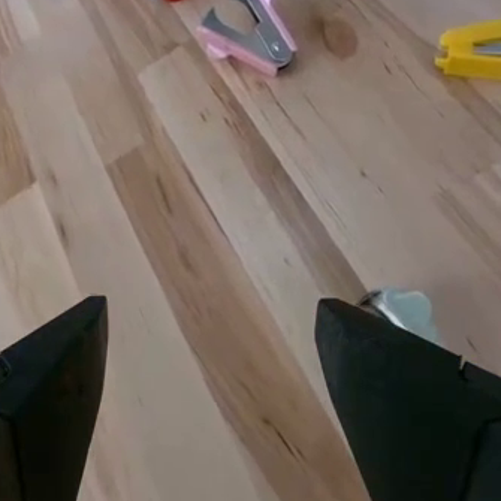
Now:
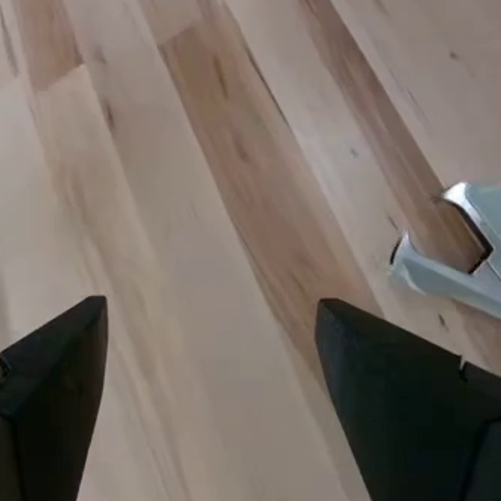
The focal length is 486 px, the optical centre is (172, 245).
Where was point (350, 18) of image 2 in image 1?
[274, 142]
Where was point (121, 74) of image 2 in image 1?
[72, 192]
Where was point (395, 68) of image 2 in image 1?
[316, 185]
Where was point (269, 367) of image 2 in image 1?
[226, 474]
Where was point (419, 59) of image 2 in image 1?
[335, 177]
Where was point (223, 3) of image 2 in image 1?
[163, 129]
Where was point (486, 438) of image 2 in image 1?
on the gripper
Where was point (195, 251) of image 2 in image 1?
[148, 361]
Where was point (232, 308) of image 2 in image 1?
[186, 416]
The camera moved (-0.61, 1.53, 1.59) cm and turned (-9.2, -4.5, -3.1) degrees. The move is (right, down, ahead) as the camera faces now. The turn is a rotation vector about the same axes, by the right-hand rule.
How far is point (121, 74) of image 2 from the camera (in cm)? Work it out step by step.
In image 1: (72, 192)
Lens distortion: small
With the camera's turn undone = (72, 192) rotated by (9.2, 4.5, 3.1) degrees = (114, 108)
Parallax in y = 108 - 74 = 34 px
Pixels from centre = 108 - 245 = -137 px
Depth = (focal length * move down - pixels from centre * move ahead) / parallax = (486 * 1.53 - (-137) * 1.59) / 34 = (743.58 - (-217.83)) / 34 = 961.41 / 34 = 28.3 cm
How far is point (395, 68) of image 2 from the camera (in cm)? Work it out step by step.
In image 1: (316, 185)
Lens distortion: small
With the camera's turn undone = (316, 185) rotated by (9.2, 4.5, 3.1) degrees = (370, 110)
Parallax in y = 110 - 68 = 42 px
Pixels from centre = 110 - 245 = -135 px
Depth = (focal length * move down - pixels from centre * move ahead) / parallax = (486 * 1.53 - (-135) * 1.59) / 42 = (743.58 - (-214.65)) / 42 = 958.23 / 42 = 22.8 cm
